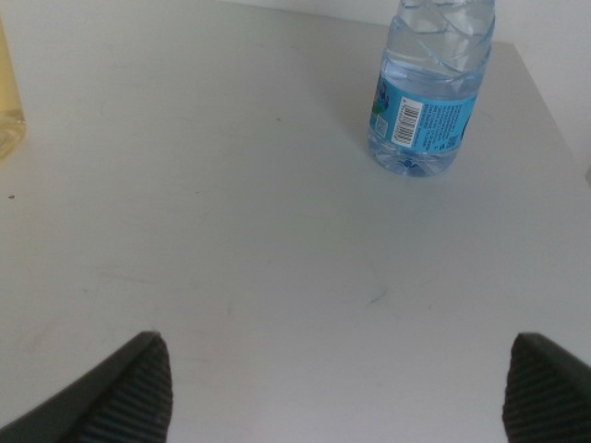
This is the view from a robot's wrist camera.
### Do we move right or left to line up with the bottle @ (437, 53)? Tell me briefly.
Hmm, right.

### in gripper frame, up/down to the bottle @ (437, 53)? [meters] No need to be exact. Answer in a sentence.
Jog 0.05m up.

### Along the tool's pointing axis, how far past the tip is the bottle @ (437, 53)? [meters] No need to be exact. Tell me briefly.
0.25m in the pointing direction.

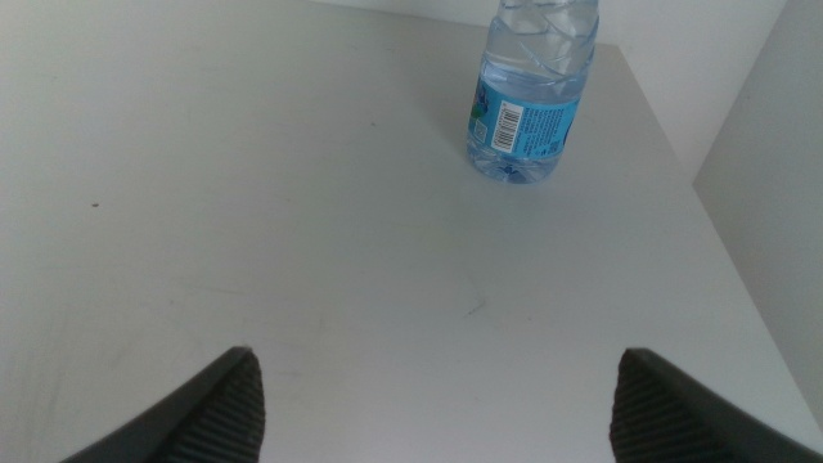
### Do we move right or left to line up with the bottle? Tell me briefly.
Hmm, right.

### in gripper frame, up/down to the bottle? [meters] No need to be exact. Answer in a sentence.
Jog 0.05m up.

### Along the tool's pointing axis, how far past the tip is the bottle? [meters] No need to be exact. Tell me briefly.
0.25m in the pointing direction.

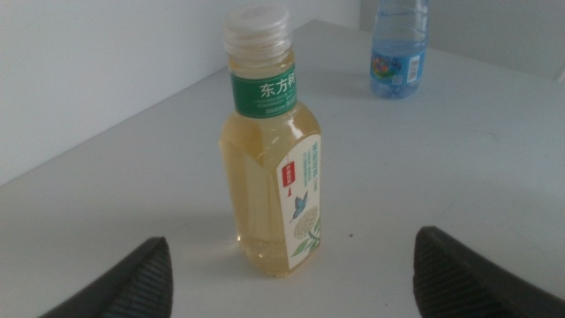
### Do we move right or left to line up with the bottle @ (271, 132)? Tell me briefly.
Hmm, left.

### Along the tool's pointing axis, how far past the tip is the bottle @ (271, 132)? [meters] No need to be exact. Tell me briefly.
0.13m in the pointing direction.

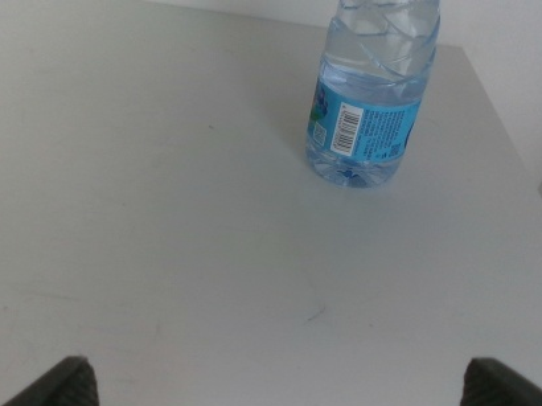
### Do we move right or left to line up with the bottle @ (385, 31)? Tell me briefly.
Hmm, right.

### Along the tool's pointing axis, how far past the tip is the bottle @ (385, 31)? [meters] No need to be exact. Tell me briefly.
0.25m in the pointing direction.

